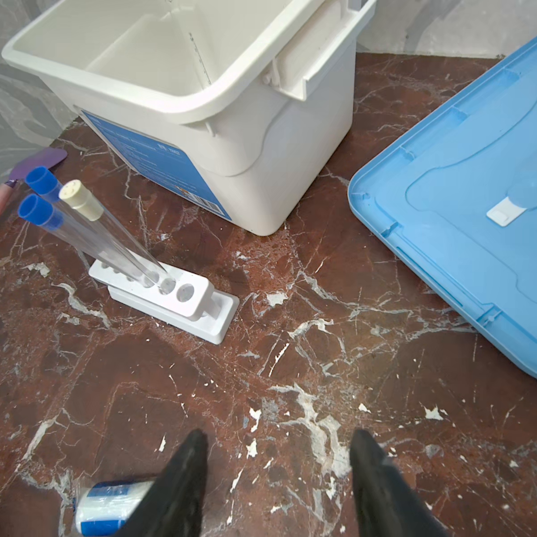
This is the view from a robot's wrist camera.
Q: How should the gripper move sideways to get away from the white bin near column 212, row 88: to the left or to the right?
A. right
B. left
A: A.
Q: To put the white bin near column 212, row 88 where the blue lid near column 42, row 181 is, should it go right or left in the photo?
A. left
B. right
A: A.
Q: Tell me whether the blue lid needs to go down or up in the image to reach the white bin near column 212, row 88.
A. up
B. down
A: A.
